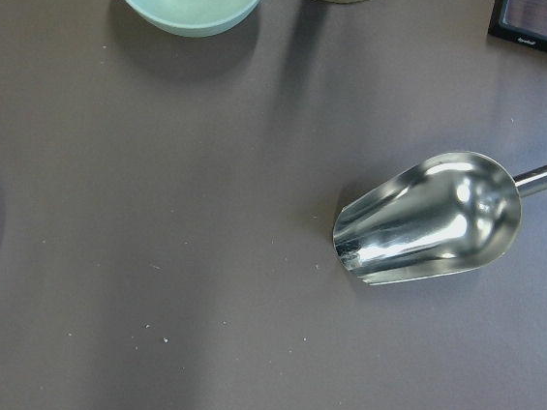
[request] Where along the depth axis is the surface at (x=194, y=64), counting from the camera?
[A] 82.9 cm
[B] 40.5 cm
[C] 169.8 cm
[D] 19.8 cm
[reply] [B]
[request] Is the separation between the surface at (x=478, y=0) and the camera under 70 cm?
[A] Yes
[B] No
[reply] [A]
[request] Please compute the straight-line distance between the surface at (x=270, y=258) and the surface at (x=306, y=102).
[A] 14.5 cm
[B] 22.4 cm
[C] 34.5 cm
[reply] [A]
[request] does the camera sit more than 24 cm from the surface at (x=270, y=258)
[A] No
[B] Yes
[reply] [B]
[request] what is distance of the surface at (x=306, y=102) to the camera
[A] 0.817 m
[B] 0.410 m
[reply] [B]
